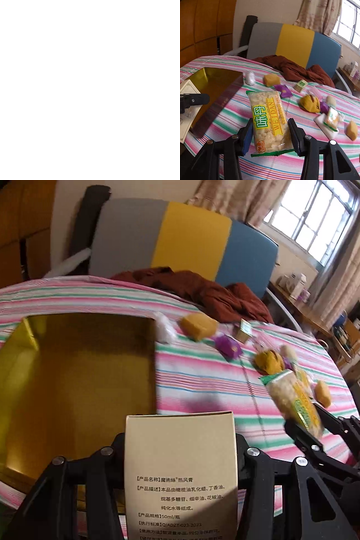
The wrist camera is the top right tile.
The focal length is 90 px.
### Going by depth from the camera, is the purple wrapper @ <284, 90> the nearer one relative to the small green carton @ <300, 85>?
Yes.

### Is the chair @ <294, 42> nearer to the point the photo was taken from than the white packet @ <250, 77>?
No.

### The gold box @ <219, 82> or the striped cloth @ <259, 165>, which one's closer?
striped cloth

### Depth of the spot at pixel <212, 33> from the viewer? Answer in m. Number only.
0.83

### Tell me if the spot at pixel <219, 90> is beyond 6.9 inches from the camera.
Yes.

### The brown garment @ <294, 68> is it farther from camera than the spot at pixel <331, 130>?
Yes.

